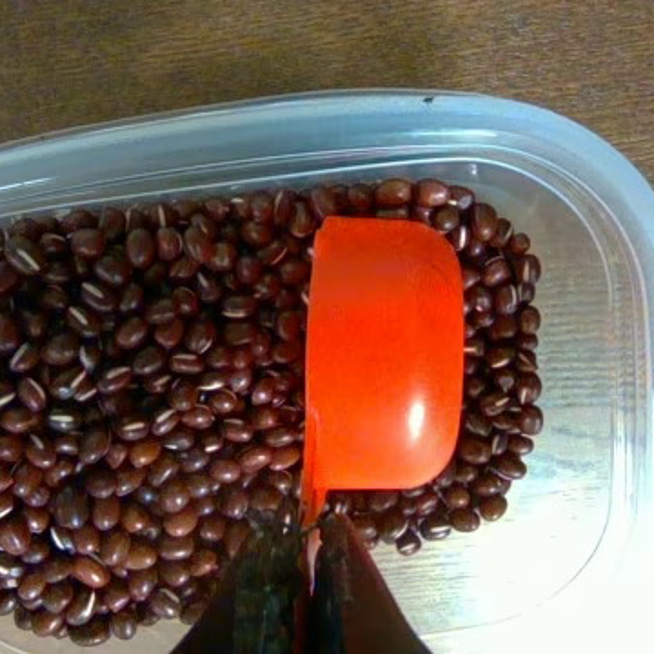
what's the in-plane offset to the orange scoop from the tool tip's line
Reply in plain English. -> That's 13 millimetres right and 26 millimetres up.
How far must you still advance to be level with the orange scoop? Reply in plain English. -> 27 millimetres along the approach axis.
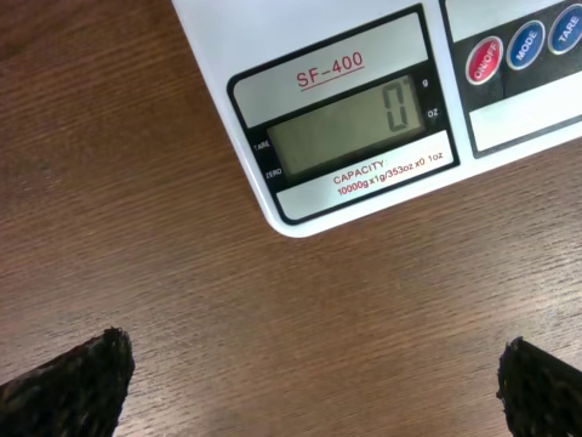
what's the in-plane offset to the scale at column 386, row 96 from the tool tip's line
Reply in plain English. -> That's 22 millimetres right and 51 millimetres up.
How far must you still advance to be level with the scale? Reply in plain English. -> 68 millimetres along the approach axis.
